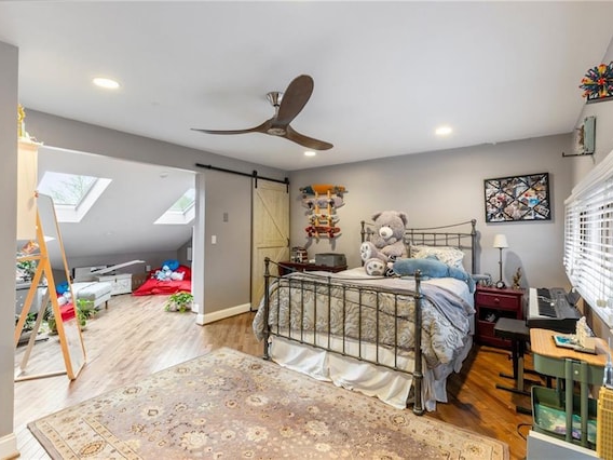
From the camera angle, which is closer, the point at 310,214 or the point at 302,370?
the point at 302,370

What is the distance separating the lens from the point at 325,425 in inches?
83.4

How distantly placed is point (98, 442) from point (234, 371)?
1169 mm

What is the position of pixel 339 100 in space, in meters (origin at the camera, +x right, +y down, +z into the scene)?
(0.28, -1.11, 2.67)

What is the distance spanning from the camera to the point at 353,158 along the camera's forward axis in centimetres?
482

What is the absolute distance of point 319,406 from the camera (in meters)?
2.35

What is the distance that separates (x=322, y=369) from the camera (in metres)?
2.79

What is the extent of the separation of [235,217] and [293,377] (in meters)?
2.74

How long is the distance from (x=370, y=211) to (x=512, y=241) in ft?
6.24

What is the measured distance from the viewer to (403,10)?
1564 mm

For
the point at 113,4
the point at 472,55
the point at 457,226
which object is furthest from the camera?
the point at 457,226

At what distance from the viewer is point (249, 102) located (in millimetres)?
2659

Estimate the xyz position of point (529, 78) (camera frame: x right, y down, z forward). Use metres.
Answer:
(1.61, -1.10, 2.28)

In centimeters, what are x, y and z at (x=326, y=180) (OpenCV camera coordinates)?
(34, -86, 540)

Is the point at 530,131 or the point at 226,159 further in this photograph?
the point at 226,159

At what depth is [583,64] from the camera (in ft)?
6.90

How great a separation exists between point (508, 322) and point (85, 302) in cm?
534

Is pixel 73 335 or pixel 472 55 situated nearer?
pixel 472 55

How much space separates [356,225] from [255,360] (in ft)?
9.05

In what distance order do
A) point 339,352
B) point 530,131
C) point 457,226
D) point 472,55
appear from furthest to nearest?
point 457,226 → point 530,131 → point 339,352 → point 472,55

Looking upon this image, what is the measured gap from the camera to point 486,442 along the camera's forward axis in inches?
78.1

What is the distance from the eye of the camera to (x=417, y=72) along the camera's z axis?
2.19 m

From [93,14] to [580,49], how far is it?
281 cm
